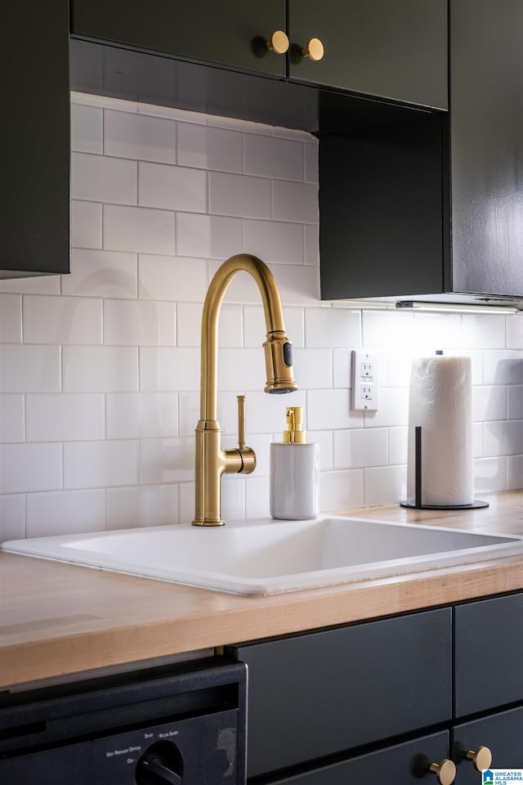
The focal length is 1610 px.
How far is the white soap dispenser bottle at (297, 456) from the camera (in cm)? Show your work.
Endpoints: (294, 406), (294, 520)
Physical size ≈ 19.5 cm
Size in pixels = 520 − 406 = 114 px
Distance from the camera = focal length × physical size / size in pixels = 1610 × 19.5 / 114 = 275.4 cm
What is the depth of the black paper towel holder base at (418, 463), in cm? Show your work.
Endpoints: (400, 504), (489, 504)
Physical size ≈ 16.7 cm
Size in pixels = 489 − 400 = 89 px
Distance from the camera = focal length × physical size / size in pixels = 1610 × 16.7 / 89 = 302.1 cm
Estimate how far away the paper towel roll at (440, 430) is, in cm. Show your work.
Endpoints: (441, 355), (440, 505)
Physical size ≈ 28.1 cm
Size in pixels = √((441 − 440)² + (505 − 355)²) = 150 px
Distance from the camera = focal length × physical size / size in pixels = 1610 × 28.1 / 150 = 301.6 cm
